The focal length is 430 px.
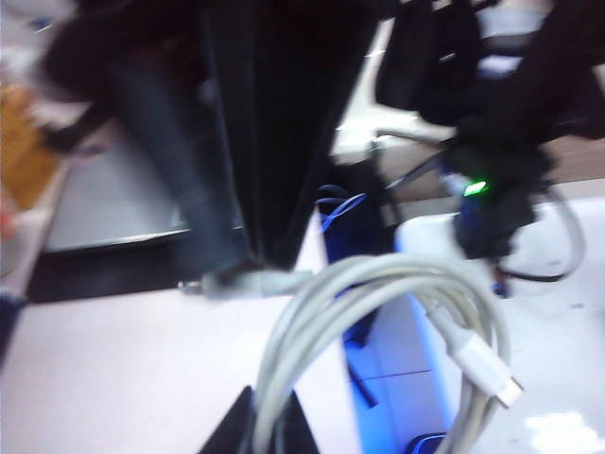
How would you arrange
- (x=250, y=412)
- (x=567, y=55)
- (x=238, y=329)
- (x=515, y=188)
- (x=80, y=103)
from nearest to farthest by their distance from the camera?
(x=250, y=412)
(x=80, y=103)
(x=567, y=55)
(x=515, y=188)
(x=238, y=329)

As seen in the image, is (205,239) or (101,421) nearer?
(205,239)

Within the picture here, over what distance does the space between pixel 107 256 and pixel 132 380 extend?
151mm

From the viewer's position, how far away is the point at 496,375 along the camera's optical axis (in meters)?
0.125

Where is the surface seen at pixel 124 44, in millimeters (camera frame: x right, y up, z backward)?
(-47, 47, -110)

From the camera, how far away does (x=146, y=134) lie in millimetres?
106

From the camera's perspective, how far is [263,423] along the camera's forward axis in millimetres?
92

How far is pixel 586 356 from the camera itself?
38.4cm

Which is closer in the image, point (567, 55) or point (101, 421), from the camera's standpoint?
point (567, 55)

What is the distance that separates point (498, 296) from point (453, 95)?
0.892 m

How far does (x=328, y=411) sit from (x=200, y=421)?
10.8 cm

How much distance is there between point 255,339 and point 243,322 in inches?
0.91

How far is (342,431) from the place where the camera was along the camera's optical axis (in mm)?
353

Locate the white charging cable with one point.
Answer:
(378, 303)

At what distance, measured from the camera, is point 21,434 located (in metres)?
0.361

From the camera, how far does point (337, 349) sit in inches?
15.67

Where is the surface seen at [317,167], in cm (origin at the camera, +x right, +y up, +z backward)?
(0.2, 1.4, -9.8)

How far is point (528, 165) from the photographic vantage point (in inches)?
13.64
